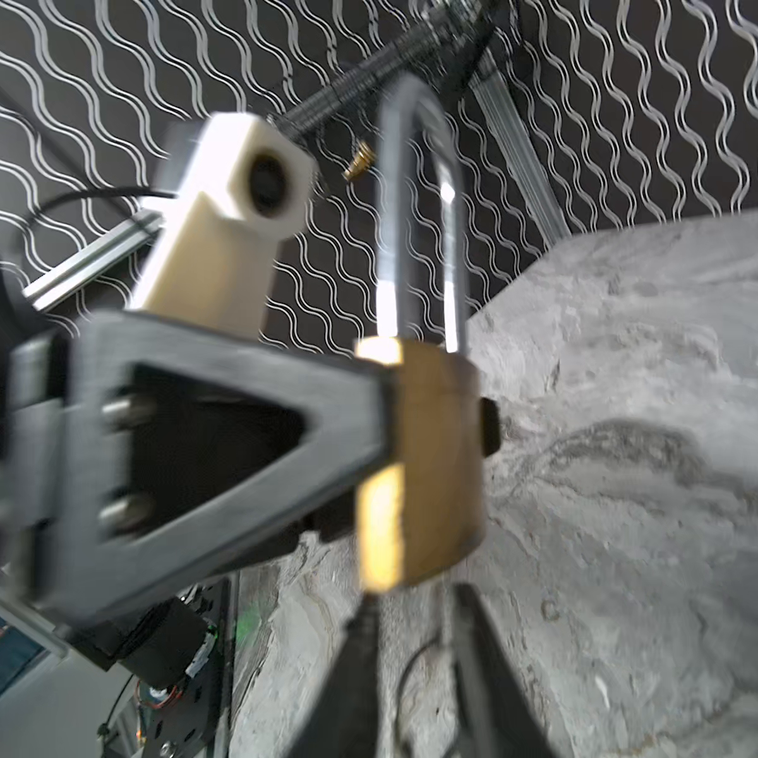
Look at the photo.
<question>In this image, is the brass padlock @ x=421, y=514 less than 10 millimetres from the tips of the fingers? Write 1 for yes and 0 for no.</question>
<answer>0</answer>
